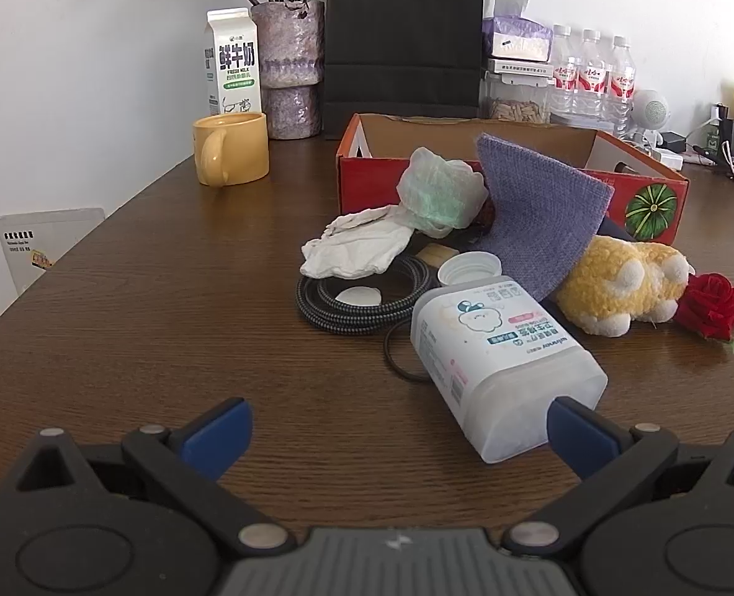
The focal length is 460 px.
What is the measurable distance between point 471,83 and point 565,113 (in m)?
0.193

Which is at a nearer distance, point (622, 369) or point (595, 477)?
point (595, 477)

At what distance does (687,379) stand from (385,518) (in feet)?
0.652

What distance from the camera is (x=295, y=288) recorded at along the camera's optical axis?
33.0 cm

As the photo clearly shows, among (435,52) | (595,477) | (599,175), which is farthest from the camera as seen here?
(435,52)

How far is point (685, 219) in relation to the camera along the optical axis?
1.514ft

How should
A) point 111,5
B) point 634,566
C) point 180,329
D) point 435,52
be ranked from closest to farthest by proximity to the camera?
1. point 634,566
2. point 180,329
3. point 435,52
4. point 111,5

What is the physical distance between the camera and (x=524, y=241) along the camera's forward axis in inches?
11.74

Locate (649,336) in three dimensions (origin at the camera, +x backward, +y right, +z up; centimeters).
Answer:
(-26.9, 18.9, -2.7)

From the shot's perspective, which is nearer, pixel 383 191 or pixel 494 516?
pixel 494 516

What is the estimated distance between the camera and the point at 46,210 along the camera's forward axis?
3.142 ft

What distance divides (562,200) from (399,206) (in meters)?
0.127

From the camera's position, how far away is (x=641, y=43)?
0.697 meters

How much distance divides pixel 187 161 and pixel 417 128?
0.352 metres

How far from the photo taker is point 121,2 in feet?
2.331

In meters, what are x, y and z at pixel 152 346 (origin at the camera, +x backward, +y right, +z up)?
(-0.272, -0.137, -0.031)

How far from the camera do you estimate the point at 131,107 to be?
0.830 m

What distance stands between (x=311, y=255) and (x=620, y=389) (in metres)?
0.221

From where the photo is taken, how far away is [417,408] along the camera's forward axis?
0.228m

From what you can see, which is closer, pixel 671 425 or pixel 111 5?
pixel 671 425

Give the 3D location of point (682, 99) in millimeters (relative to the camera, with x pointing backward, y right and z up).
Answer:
(-741, 658, 418)

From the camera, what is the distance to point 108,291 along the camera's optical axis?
33.0 cm

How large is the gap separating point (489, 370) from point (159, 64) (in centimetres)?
91.2
